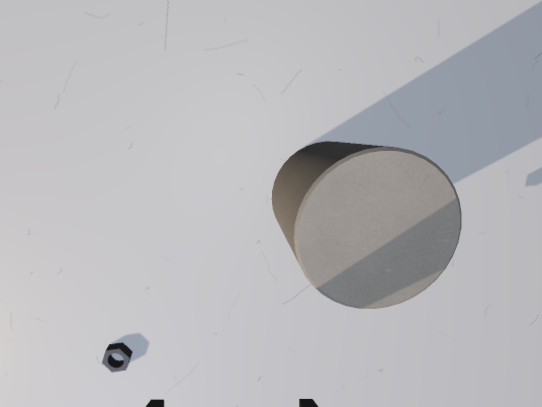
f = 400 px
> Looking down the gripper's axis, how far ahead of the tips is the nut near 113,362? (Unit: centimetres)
7.2
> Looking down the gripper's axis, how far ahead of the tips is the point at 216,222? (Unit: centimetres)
7.6
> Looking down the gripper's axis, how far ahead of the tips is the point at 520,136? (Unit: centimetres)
7.6
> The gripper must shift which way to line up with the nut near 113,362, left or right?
left
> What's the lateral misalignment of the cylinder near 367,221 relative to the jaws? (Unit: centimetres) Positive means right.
3.9
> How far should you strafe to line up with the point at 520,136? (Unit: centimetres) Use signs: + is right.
12.8
